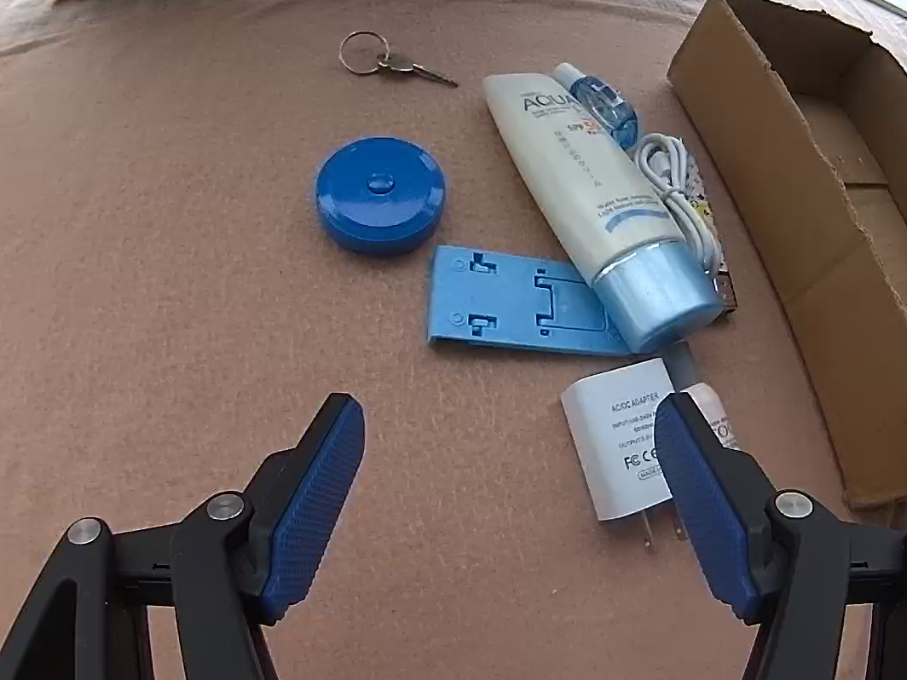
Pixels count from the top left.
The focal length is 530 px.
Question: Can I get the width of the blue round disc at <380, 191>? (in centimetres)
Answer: 4.7 cm

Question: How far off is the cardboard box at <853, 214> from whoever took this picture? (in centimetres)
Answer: 16.5 cm

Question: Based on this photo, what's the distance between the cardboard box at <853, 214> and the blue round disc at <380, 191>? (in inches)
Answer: 6.9 in

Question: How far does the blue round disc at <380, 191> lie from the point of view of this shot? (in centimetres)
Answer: 18.5 cm

